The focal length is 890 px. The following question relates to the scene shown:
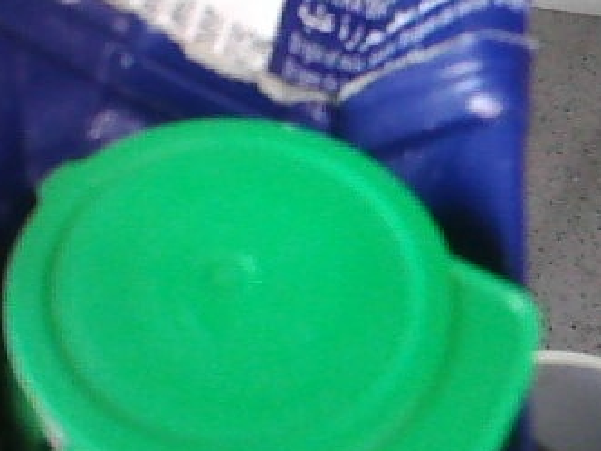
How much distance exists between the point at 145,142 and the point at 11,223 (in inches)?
0.53

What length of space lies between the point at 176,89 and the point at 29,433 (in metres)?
0.031

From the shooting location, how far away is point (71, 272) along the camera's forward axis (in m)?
0.065

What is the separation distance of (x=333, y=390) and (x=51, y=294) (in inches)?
0.85

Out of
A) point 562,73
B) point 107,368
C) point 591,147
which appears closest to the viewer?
point 107,368

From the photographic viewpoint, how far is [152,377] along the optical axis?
0.064m

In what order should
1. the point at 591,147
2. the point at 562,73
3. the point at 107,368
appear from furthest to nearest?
the point at 562,73 → the point at 591,147 → the point at 107,368

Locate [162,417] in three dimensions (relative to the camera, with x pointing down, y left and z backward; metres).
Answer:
(0.013, 0.010, -0.062)

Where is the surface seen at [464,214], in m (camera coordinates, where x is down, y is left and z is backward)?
(-0.001, -0.013, -0.075)

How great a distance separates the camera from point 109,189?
68 millimetres

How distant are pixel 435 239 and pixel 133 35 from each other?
0.031m

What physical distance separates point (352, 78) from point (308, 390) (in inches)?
1.24

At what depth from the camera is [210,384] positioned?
64 mm

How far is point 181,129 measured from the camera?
0.230ft

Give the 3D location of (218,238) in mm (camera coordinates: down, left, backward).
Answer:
(1, 6, -68)

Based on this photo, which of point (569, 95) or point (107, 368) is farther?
point (569, 95)

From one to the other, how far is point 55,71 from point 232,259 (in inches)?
0.89

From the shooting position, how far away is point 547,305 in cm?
35.8

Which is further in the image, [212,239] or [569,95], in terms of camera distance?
[569,95]

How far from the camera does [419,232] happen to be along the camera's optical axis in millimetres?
68

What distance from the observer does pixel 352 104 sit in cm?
8.2

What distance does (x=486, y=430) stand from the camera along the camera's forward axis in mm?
65

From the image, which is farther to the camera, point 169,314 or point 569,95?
point 569,95
